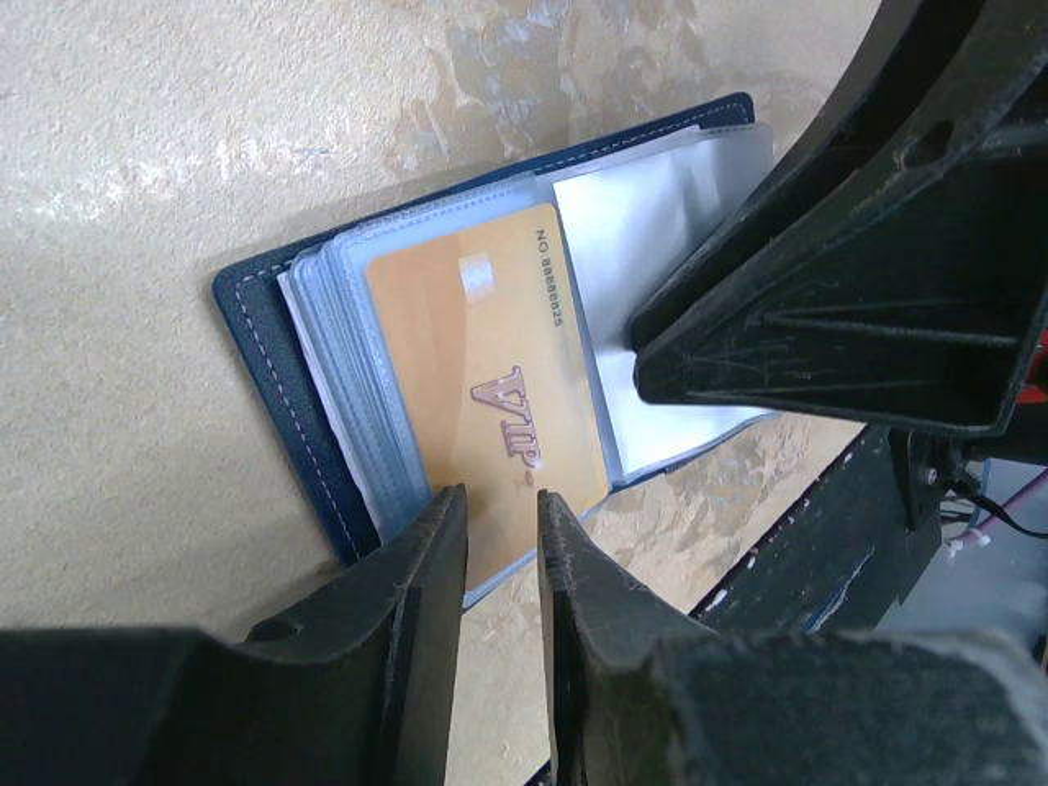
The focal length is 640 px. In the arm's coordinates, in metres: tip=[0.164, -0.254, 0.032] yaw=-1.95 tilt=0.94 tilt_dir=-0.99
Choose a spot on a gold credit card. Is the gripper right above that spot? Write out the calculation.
Gold credit card: at (475, 303)
Where the gripper would land: (475, 494)
Gap right in the image ≈ -0.001 m
Gap up in the image ≈ 0.047 m
Image right, in the arm's axes = (cos(yaw), sin(yaw)) = (cos(-1.95), sin(-1.95)) = (-0.370, -0.929)
Image up, in the arm's axes = (-sin(yaw), cos(yaw)) = (0.929, -0.370)
Move = gap right × image right + gap up × image up = -0.001 × (-0.370, -0.929) + 0.047 × (0.929, -0.370) = (0.044, -0.016) m
Target = tip + move = (0.164, -0.254) + (0.044, -0.016) = (0.208, -0.270) m
Length of the move = √(0.044² + (-0.016)²) = 0.047 m
Lined up (within 0.02 m)? 0.047 ≥ 0.02, so no
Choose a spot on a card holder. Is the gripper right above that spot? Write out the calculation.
Card holder: at (249, 295)
Where the gripper would land: (475, 494)
Gap right in the image ≈ -0.049 m
Gap up in the image ≈ 0.047 m
Image right, in the arm's axes = (cos(yaw), sin(yaw)) = (cos(-1.95), sin(-1.95)) = (-0.370, -0.929)
Image up, in the arm's axes = (-sin(yaw), cos(yaw)) = (0.929, -0.370)
Move = gap right × image right + gap up × image up = -0.049 × (-0.370, -0.929) + 0.047 × (0.929, -0.370) = (0.062, 0.028) m
Target = tip + move = (0.164, -0.254) + (0.062, 0.028) = (0.226, -0.226) m
Length of the move = √(0.062² + 0.028²) = 0.068 m
Lined up (within 0.02 m)? 0.068 ≥ 0.02, so no
